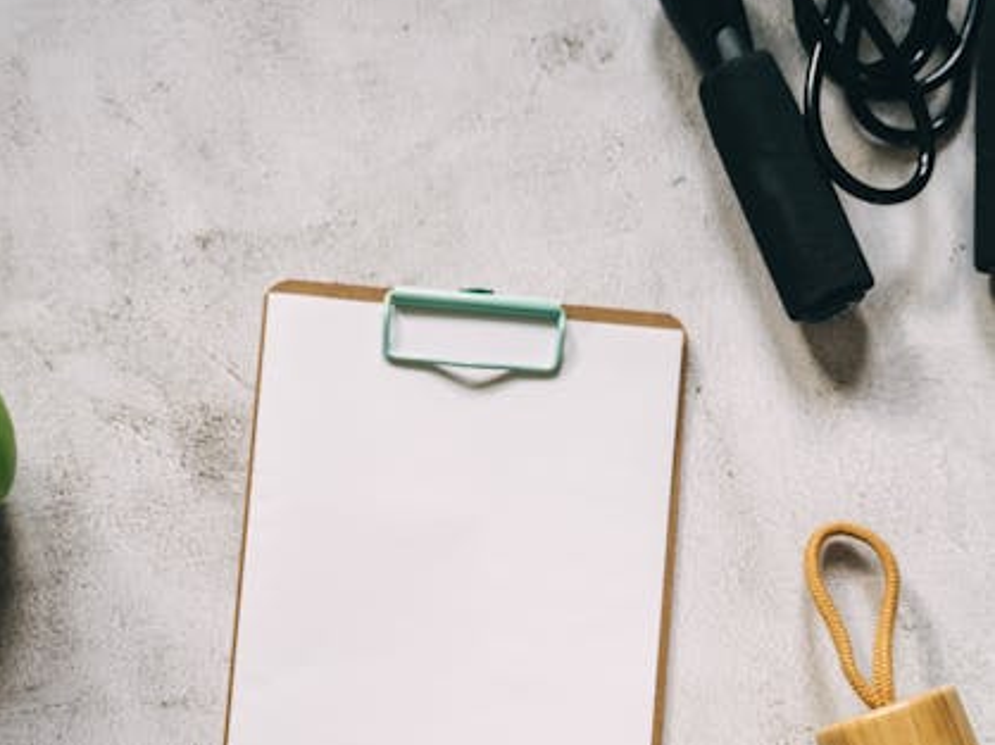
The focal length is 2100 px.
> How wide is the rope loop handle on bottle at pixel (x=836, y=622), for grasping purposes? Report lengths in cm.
2.7
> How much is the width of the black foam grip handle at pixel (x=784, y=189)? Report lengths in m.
0.030
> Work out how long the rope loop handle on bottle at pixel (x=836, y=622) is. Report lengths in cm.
6.6
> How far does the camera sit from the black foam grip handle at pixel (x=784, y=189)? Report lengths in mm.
729
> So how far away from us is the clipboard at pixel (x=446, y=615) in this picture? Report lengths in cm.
75.1
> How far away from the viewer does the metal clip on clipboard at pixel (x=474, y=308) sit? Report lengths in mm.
754
